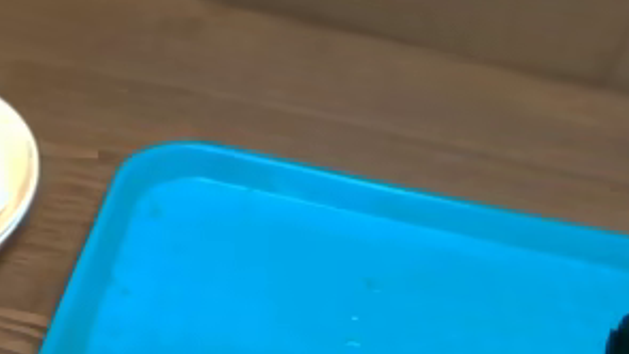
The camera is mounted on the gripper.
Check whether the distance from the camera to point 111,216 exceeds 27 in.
no
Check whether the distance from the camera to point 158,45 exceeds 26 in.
no
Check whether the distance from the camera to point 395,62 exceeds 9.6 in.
yes
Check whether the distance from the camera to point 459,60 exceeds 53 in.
no
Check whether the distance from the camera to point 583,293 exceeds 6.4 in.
yes
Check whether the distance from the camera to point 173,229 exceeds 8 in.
yes
